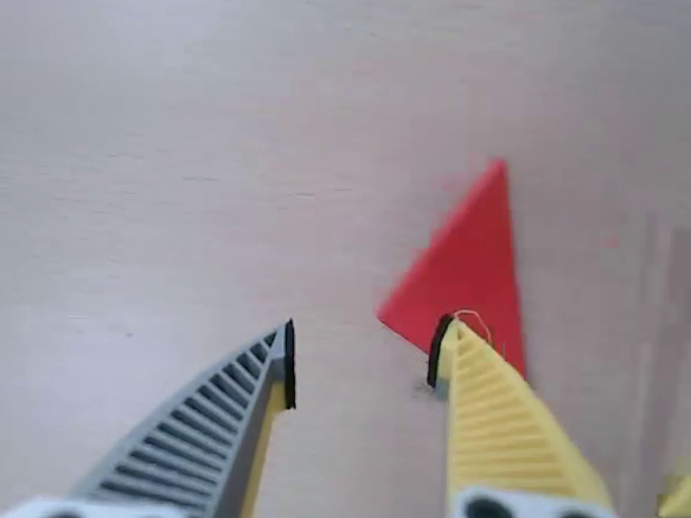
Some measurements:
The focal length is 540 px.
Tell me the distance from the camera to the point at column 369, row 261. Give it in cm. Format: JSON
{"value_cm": 19}
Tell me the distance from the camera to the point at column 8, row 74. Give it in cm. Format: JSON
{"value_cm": 18}
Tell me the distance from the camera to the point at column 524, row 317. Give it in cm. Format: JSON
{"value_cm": 19}
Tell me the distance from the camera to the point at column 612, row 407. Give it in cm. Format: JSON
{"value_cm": 20}
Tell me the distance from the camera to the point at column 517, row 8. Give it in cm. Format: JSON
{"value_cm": 18}
